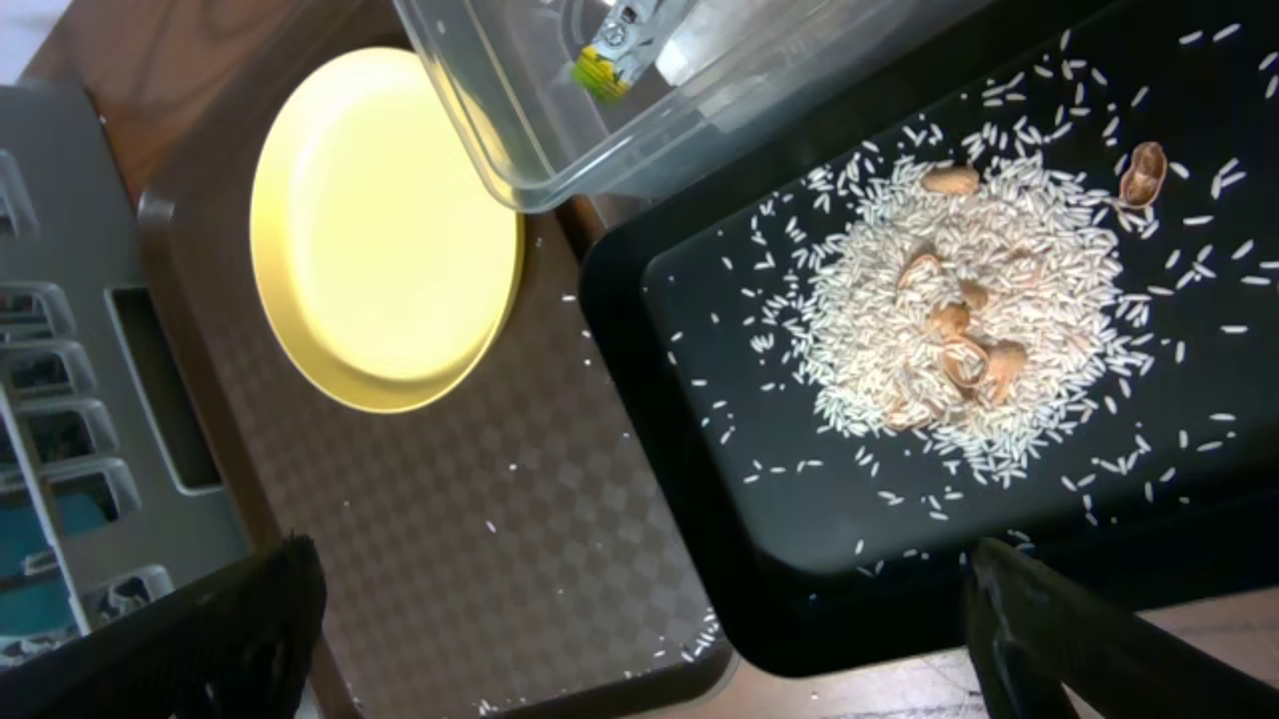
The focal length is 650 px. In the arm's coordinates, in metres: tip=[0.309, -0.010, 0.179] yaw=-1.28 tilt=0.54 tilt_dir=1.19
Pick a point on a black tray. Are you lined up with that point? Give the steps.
Black tray: at (820, 620)
Spot straight below the gripper: (828, 401)
Gap right in the image ≈ 0.002 m
Gap up in the image ≈ -0.091 m
Image right, in the arm's axes = (cos(yaw), sin(yaw)) = (cos(-1.28), sin(-1.28)) = (0.287, -0.958)
Image up, in the arm's axes = (-sin(yaw), cos(yaw)) = (0.958, 0.287)
Move = gap right × image right + gap up × image up = 0.002 × (0.287, -0.958) + (-0.091) × (0.958, 0.287) = (-0.087, -0.028) m
Goal = tip + move = (0.309, -0.010) + (-0.087, -0.028) = (0.222, -0.038) m
Distance to move = √((-0.087)² + (-0.028)²) = 0.091 m
Lined up (within 0.02 m)? 0.091 ≥ 0.02, so no
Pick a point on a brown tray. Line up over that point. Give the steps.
Brown tray: at (516, 618)
Spot straight below the gripper: (828, 401)
Gap right in the image ≈ -0.155 m
Gap up in the image ≈ -0.129 m
Image right, in the arm's axes = (cos(yaw), sin(yaw)) = (cos(-1.28), sin(-1.28)) = (0.287, -0.958)
Image up, in the arm's axes = (-sin(yaw), cos(yaw)) = (0.958, 0.287)
Move = gap right × image right + gap up × image up = -0.155 × (0.287, -0.958) + (-0.129) × (0.958, 0.287) = (-0.168, 0.111) m
Goal = tip + move = (0.309, -0.010) + (-0.168, 0.111) = (0.141, 0.101) m
Distance to move = √((-0.168)² + 0.111²) = 0.201 m
Lined up to begin with (within 0.02 m)? 0.201 ≥ 0.02, so no
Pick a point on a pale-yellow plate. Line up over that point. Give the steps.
Pale-yellow plate: at (384, 236)
Spot straight below the gripper: (828, 401)
Gap right in the image ≈ -0.235 m
Gap up in the image ≈ 0.072 m
Image right, in the arm's axes = (cos(yaw), sin(yaw)) = (cos(-1.28), sin(-1.28)) = (0.287, -0.958)
Image up, in the arm's axes = (-sin(yaw), cos(yaw)) = (0.958, 0.287)
Move = gap right × image right + gap up × image up = -0.235 × (0.287, -0.958) + 0.072 × (0.958, 0.287) = (0.002, 0.246) m
Goal = tip + move = (0.309, -0.010) + (0.002, 0.246) = (0.311, 0.236) m
Distance to move = √(0.002² + 0.246²) = 0.246 m
Lined up to begin with (within 0.02 m)? 0.246 ≥ 0.02, so no
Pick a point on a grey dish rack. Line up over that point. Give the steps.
Grey dish rack: at (116, 516)
Spot straight below the gripper: (828, 401)
Gap right in the image ≈ -0.391 m
Gap up in the image ≈ -0.091 m
Image right, in the arm's axes = (cos(yaw), sin(yaw)) = (cos(-1.28), sin(-1.28)) = (0.287, -0.958)
Image up, in the arm's axes = (-sin(yaw), cos(yaw)) = (0.958, 0.287)
Move = gap right × image right + gap up × image up = -0.391 × (0.287, -0.958) + (-0.091) × (0.958, 0.287) = (-0.199, 0.348) m
Goal = tip + move = (0.309, -0.010) + (-0.199, 0.348) = (0.110, 0.338) m
Distance to move = √((-0.199)² + 0.348²) = 0.401 m
Lined up to begin with (within 0.02 m)? 0.401 ≥ 0.02, so no
